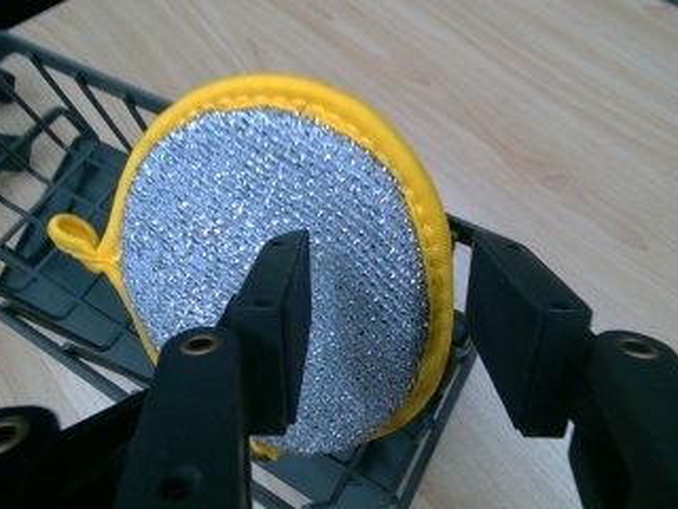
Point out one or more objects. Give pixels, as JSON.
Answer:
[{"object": "dark wire basket", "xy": [1, 213]}]

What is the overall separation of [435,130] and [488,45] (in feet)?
0.278

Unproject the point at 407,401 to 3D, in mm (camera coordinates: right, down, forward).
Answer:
(20, 42, 131)

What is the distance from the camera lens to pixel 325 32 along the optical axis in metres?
0.334

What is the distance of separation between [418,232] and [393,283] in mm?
15

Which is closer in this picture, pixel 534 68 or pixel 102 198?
pixel 102 198

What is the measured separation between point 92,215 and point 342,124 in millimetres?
170

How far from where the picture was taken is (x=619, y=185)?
0.251 meters

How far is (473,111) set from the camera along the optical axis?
0.286 metres

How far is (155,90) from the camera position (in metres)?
0.325

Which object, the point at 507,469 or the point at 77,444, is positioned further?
the point at 507,469

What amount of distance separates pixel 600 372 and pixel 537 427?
0.019 metres

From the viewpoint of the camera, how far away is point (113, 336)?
0.219 metres

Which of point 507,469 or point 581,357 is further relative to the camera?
point 507,469

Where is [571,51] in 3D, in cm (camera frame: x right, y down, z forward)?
(15.6, -13.6, 30.2)

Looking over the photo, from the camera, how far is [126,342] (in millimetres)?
217

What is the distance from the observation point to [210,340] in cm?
7.2

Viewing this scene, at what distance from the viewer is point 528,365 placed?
7.5 cm
